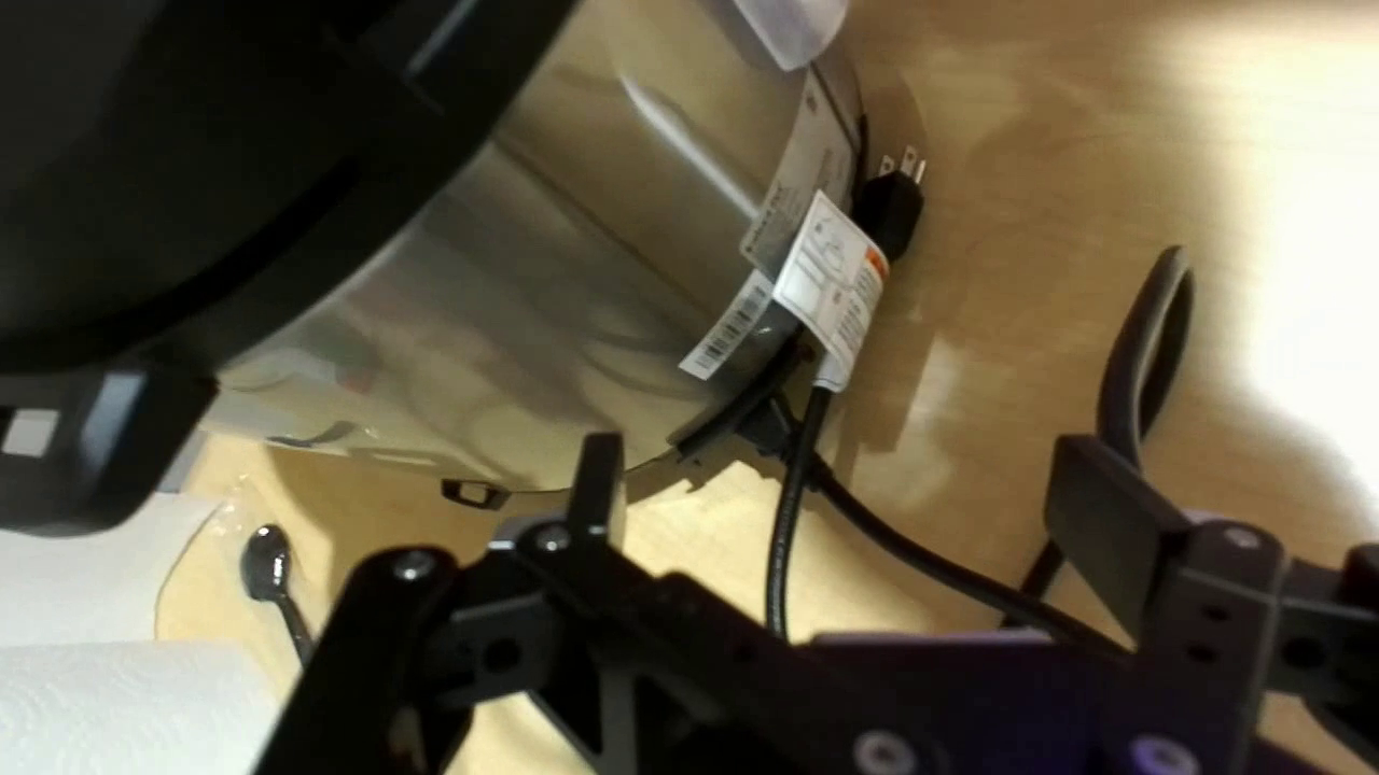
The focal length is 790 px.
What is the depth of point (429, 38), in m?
0.125
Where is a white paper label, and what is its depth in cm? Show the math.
Pixel: (816, 159)
Endpoints: (771, 273), (834, 112)
Apparent size = √((834 - 771)² + (273 - 112)²) = 173 px
True size ≈ 5.9 cm
Depth = focal length × true size / apparent size = 790 × 5.9 / 173 = 26.9 cm
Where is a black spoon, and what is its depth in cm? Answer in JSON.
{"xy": [265, 561], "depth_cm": 43.3}
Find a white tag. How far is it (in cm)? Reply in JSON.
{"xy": [831, 283], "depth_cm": 26.5}
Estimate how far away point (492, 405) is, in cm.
23.2
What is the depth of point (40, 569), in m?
0.421
